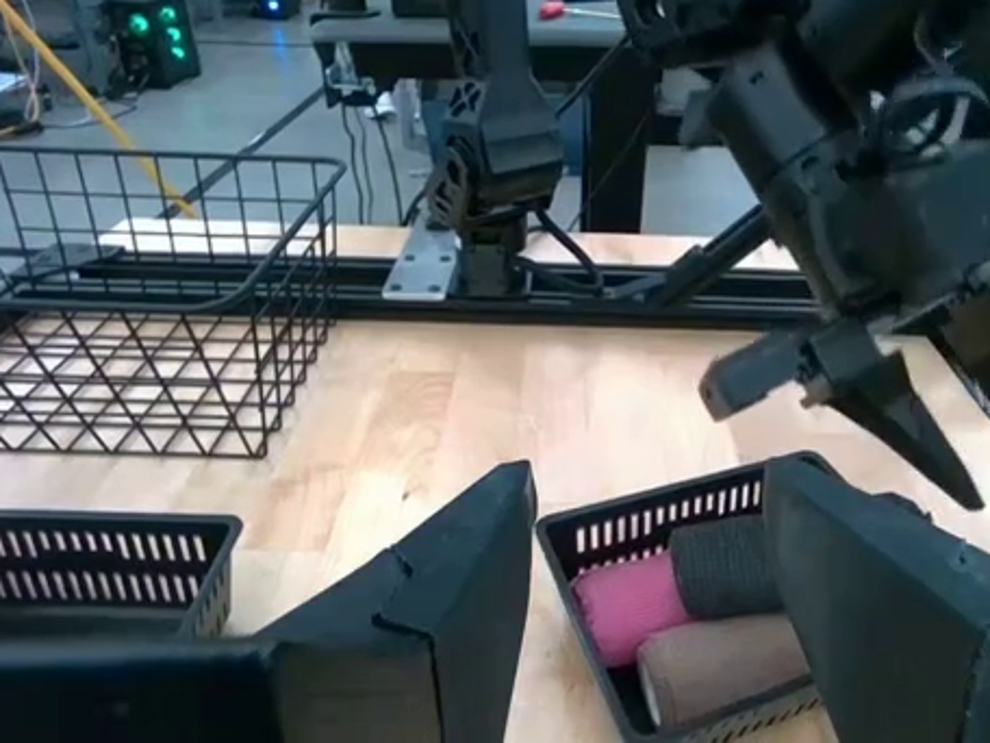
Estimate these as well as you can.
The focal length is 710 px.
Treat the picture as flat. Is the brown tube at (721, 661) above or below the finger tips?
Below.
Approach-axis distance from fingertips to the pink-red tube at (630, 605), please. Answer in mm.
Approximately 156 millimetres.
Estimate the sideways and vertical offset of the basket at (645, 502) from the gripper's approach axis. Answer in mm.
18 millimetres right, 124 millimetres down.
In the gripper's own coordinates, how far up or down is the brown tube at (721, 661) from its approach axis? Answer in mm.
157 millimetres down.
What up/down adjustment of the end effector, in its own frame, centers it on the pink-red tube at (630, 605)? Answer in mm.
150 millimetres down.
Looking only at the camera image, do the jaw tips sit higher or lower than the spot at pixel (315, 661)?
Higher.
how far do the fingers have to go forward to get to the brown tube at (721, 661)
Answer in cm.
Approximately 13.0 centimetres.
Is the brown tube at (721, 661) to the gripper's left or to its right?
Right.
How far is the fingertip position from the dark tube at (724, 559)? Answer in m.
Approximately 0.211 metres.
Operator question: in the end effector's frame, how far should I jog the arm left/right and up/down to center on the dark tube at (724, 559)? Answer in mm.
49 millimetres right, 129 millimetres down.
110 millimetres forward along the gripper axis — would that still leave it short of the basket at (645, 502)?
Yes.
